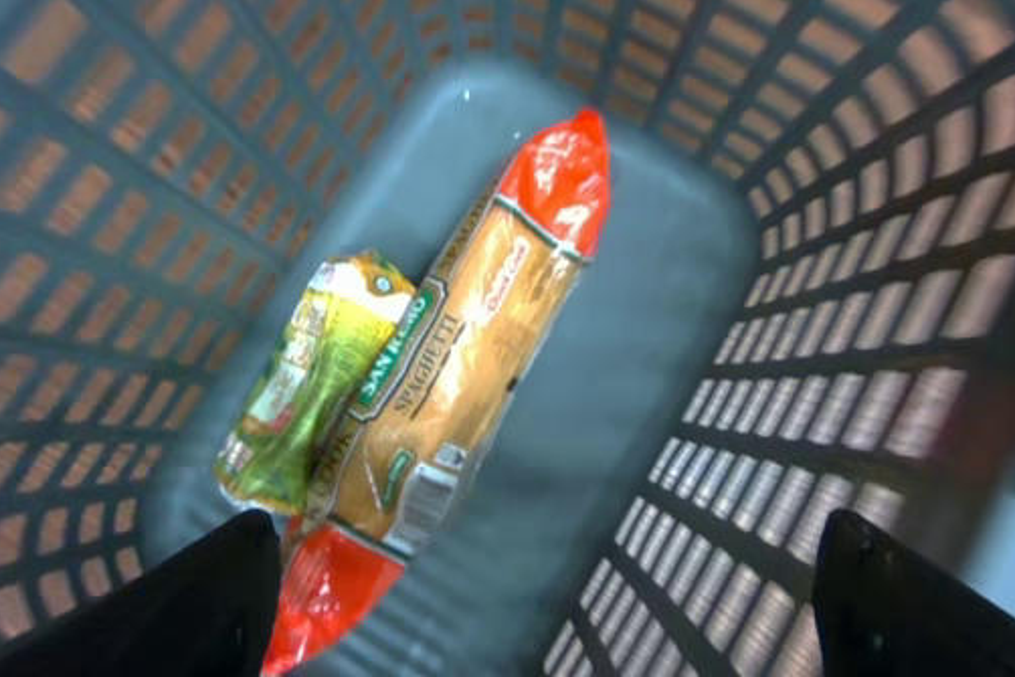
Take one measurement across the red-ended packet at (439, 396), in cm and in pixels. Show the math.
Physical size ≈ 7.3 cm
Opposite edges: (376, 361), (497, 428)
Size in the image = √((497 - 376)² + (428 - 361)²) = 138 px
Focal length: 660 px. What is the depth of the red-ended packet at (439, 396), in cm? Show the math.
Distance from the camera = focal length × physical size / size in the image = 660 × 7.3 / 138 = 34.9 cm
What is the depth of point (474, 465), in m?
0.354
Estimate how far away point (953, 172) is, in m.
0.223
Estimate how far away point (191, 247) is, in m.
0.287
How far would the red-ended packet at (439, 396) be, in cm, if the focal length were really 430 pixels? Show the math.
Distance from the camera = focal length × physical size / size in the image = 430 × 7.3 / 138 = 22.7 cm
